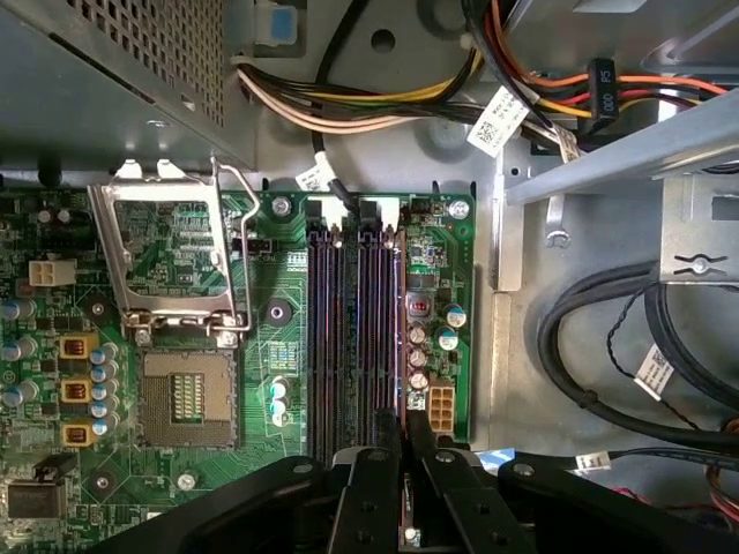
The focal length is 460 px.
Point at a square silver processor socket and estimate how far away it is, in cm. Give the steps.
Position in the image: (191, 398)
Edges: (140, 398), (235, 400)
Size in pixels = sqrt((235 - 140)^2 + (400 - 398)^2) = 95 px
Actual size ≈ 4.0 cm
Distance from the camera = focal length * actual size / size in pixels = 460 * 4.0 / 95 = 19.4 cm
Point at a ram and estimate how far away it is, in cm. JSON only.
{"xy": [401, 347], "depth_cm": 18.1}
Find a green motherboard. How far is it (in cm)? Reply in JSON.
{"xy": [278, 347], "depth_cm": 18.9}
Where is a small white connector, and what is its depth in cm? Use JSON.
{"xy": [439, 404], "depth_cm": 18.1}
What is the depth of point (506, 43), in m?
0.142
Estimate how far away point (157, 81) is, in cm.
10.4
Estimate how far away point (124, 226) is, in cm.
18.4
